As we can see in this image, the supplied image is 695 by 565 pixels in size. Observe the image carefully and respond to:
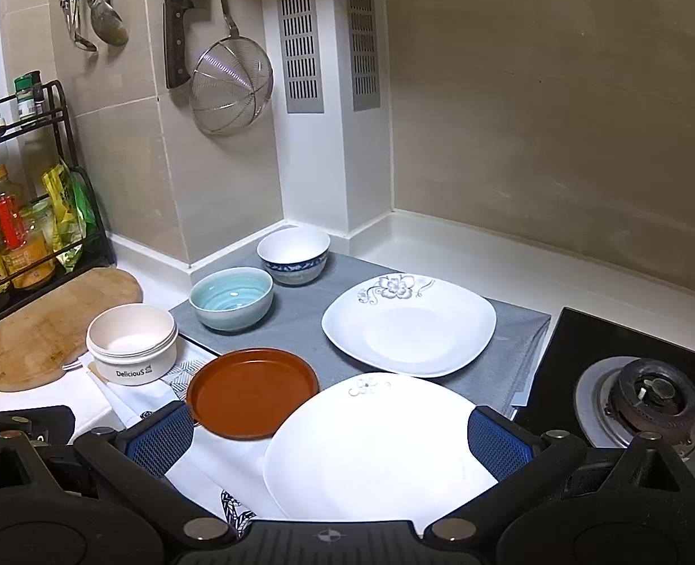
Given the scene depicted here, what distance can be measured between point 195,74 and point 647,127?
0.65 m

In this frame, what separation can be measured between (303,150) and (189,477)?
1.773 feet

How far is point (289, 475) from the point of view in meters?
0.35

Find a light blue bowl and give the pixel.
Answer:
[232,299]

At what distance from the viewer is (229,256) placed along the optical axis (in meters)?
0.70

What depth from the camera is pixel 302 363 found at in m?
0.49

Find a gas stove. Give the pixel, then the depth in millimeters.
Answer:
[644, 397], 368 millimeters

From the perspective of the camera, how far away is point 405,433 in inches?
15.48

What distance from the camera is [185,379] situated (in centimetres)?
48.8

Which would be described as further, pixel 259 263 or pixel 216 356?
pixel 259 263

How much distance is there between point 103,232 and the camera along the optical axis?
2.498 feet

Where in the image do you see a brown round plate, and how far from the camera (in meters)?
[252,392], 0.465 meters

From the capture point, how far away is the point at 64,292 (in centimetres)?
68.2

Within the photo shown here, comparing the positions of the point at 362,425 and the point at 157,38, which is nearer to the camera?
the point at 362,425

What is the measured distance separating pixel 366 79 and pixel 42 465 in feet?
2.31

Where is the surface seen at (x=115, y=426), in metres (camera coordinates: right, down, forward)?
(-0.287, 0.176, 0.446)

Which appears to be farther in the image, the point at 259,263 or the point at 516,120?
the point at 259,263

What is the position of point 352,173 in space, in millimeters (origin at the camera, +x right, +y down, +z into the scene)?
(8, -180, 689)

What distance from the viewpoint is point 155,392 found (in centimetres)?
45.9

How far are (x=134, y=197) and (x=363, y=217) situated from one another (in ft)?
1.35
